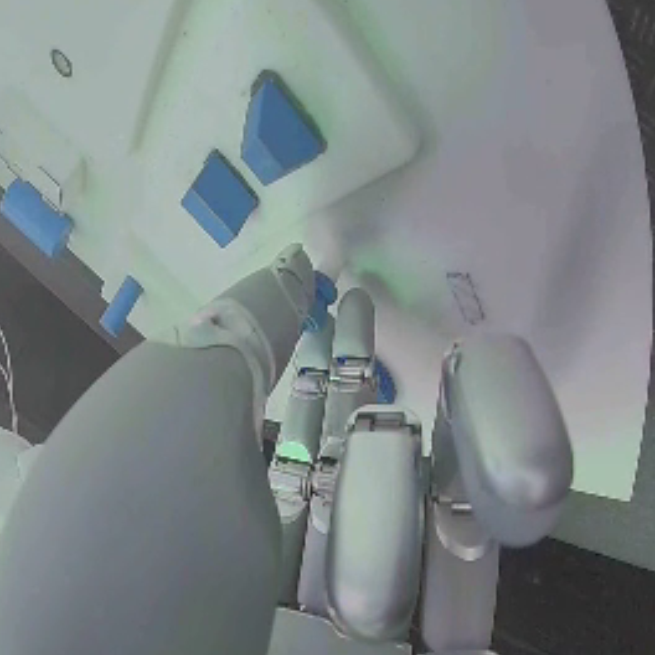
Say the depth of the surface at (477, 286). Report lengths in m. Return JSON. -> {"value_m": 0.115}
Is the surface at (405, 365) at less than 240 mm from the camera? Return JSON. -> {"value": true}
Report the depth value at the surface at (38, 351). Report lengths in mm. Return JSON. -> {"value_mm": 865}
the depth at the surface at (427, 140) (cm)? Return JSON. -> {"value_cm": 8.8}
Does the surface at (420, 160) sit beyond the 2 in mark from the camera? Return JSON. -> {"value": true}
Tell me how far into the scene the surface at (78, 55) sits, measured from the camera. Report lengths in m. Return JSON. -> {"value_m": 0.091}
